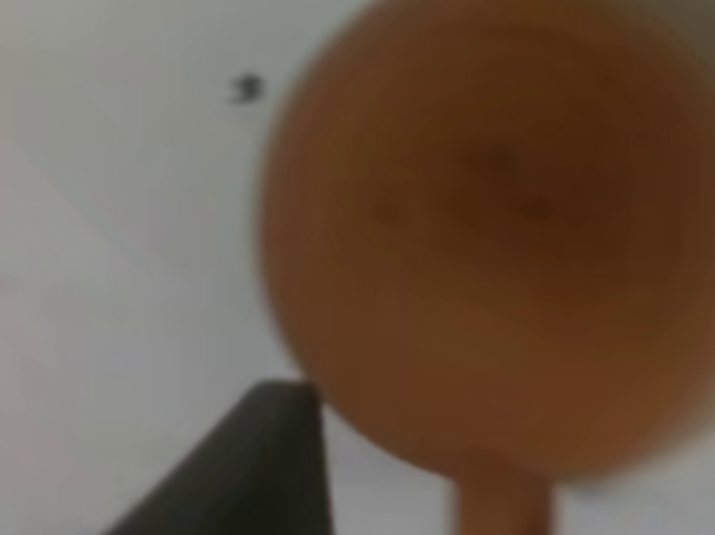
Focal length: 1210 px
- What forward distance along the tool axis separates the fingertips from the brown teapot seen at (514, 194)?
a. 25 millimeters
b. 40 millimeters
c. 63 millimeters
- c.
